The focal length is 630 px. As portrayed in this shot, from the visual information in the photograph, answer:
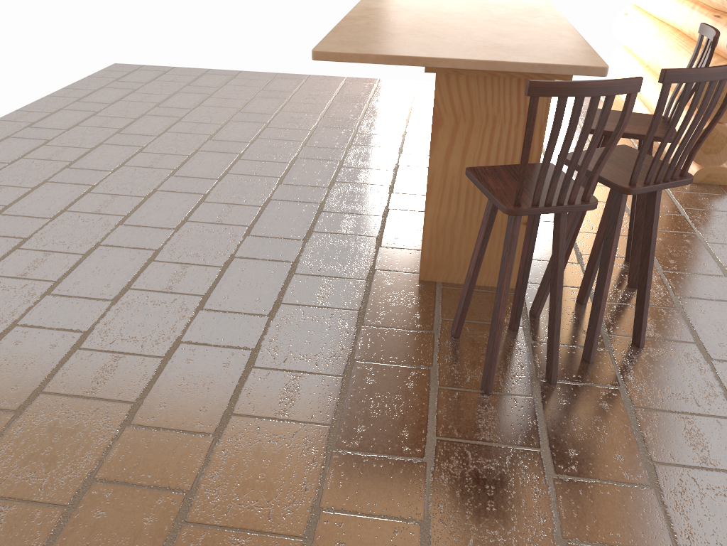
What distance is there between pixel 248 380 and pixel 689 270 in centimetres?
260

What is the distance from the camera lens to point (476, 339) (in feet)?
9.89

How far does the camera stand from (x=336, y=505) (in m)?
2.17

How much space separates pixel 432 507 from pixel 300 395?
0.75 m

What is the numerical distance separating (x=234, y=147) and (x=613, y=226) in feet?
11.2

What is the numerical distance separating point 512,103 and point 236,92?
4373 mm

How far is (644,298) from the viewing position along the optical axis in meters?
2.88

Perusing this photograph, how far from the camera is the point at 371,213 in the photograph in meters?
4.18

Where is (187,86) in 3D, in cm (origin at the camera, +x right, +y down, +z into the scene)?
(-190, -201, 680)

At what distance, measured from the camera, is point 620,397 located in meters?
2.69

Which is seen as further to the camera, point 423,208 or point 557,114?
point 423,208

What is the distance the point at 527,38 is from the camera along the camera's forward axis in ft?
9.68

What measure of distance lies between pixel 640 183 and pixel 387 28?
141 cm

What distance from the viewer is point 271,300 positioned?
3.26 metres

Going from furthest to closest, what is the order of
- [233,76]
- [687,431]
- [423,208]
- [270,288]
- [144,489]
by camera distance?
[233,76] → [423,208] → [270,288] → [687,431] → [144,489]

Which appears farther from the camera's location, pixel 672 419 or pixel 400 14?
pixel 400 14

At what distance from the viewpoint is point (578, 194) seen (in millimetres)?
2393

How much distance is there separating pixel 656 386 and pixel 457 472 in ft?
3.49

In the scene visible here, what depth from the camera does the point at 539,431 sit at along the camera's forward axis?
2.50 meters

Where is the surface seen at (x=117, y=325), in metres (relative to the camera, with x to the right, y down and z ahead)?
(-1.19, 0.25, 3.04)

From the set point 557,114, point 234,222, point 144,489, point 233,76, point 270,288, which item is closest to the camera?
point 557,114

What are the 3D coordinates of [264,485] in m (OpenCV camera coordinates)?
(-0.35, 0.76, 2.24)

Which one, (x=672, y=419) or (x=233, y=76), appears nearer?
(x=672, y=419)
